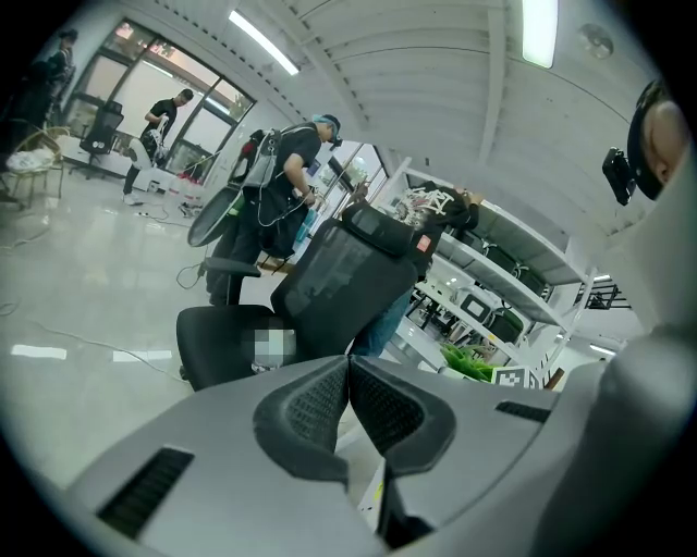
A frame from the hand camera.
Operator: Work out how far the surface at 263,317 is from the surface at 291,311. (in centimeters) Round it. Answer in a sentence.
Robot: Taking depth into account, the surface at 263,317 and the surface at 291,311 are 15 centimeters apart.
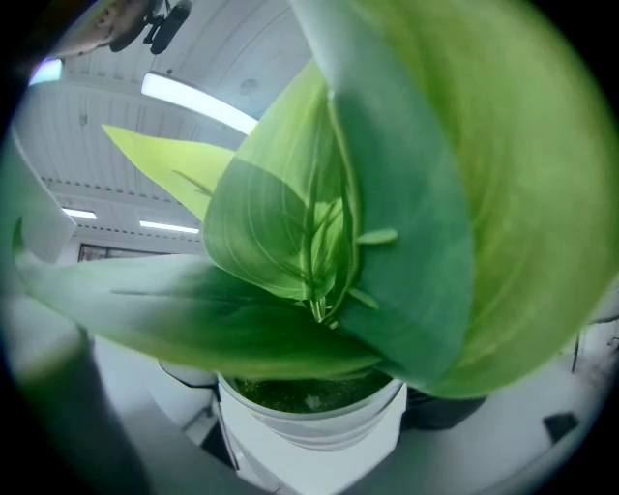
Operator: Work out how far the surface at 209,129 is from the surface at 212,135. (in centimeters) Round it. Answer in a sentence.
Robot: Taking depth into account, the surface at 209,129 and the surface at 212,135 are 10 centimeters apart.
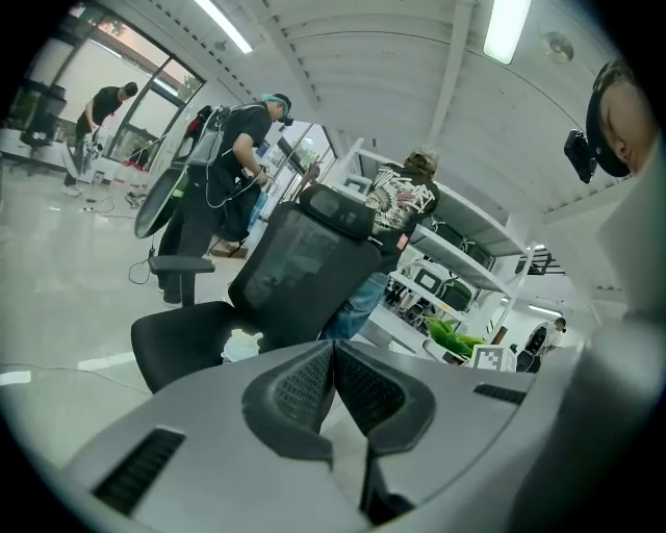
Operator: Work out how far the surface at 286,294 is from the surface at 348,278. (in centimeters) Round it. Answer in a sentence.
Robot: Taking depth into account, the surface at 286,294 and the surface at 348,278 are 26 centimeters apart.
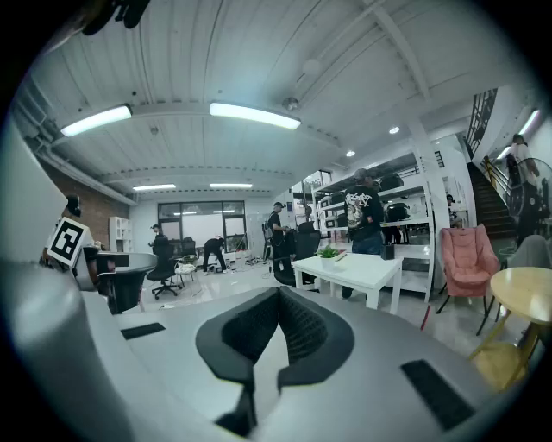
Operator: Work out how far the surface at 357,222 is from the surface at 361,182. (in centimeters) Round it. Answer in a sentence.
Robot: Taking depth into account, the surface at 357,222 and the surface at 361,182 are 49 centimeters apart.
